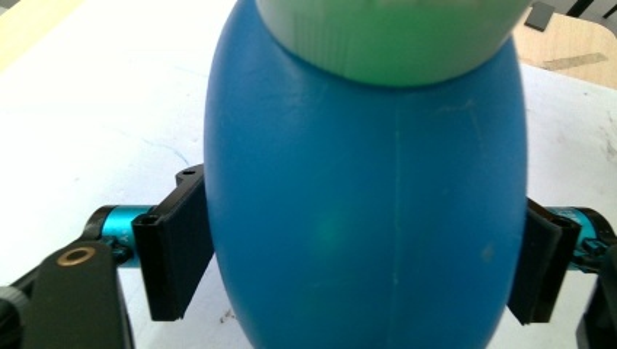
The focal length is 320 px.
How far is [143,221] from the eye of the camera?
6.9 centimetres

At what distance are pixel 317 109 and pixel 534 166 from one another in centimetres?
24.4

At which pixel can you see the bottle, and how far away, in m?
(364, 218), 0.051 m

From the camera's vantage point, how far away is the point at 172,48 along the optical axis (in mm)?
278

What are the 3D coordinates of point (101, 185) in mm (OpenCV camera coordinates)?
(-143, 7, 217)

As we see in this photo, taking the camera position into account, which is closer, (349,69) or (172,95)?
(349,69)

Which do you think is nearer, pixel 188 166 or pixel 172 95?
pixel 188 166

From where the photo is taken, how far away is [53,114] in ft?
0.80

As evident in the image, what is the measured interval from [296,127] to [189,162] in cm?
19.2

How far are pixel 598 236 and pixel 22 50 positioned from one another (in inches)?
16.88

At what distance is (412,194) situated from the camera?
5.1cm

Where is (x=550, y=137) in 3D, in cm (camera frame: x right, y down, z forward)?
(18.8, -2.9, 24.3)

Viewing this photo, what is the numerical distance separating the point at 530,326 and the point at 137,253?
0.705ft

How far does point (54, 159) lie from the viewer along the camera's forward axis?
22.5 cm

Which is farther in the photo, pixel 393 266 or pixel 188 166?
pixel 188 166

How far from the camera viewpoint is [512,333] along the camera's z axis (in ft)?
0.59

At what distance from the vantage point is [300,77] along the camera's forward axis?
0.05 metres

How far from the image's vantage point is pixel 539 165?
0.23 m
